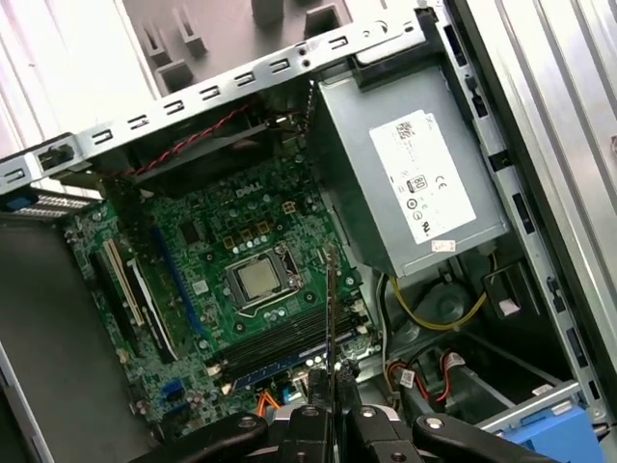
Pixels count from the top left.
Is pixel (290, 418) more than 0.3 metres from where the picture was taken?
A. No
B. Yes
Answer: A. No
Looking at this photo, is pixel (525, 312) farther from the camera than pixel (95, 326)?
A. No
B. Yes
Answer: A. No
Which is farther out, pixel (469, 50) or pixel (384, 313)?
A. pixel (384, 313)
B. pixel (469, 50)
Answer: A. pixel (384, 313)
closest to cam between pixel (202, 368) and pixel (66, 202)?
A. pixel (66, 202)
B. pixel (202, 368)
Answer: A. pixel (66, 202)
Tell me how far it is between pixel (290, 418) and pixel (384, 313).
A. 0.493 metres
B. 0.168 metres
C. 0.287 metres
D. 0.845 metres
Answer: C. 0.287 metres
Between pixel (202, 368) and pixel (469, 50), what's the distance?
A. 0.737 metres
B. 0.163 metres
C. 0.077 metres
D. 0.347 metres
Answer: D. 0.347 metres
